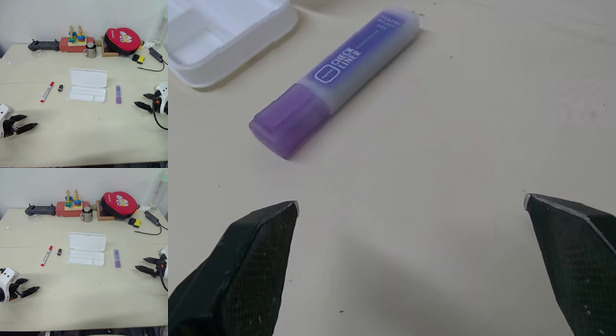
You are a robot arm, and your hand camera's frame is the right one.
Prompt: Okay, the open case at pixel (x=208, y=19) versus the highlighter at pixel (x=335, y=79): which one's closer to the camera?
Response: the highlighter

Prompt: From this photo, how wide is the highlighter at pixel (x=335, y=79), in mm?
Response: ~25mm

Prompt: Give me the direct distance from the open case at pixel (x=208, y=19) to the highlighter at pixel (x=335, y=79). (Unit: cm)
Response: ~12.5cm

